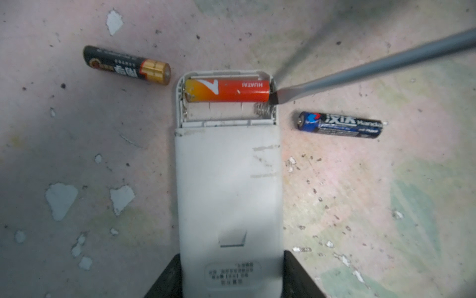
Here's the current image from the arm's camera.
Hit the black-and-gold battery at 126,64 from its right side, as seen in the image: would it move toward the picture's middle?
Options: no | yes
no
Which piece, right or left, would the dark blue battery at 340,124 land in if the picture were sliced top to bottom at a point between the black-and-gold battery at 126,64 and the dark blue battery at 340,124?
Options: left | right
right
